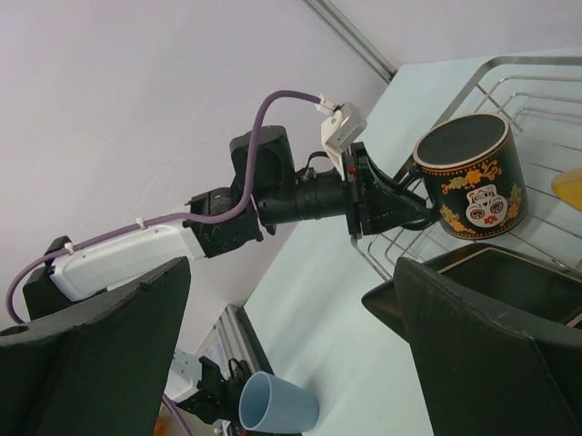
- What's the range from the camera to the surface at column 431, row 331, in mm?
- 111 millimeters
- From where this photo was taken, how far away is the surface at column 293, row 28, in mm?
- 790 millimeters
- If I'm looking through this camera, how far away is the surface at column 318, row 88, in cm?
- 85.5 centimeters
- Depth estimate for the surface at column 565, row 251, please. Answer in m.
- 0.381 meters
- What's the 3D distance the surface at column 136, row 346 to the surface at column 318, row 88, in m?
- 0.840 meters
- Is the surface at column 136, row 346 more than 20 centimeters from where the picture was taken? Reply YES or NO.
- NO
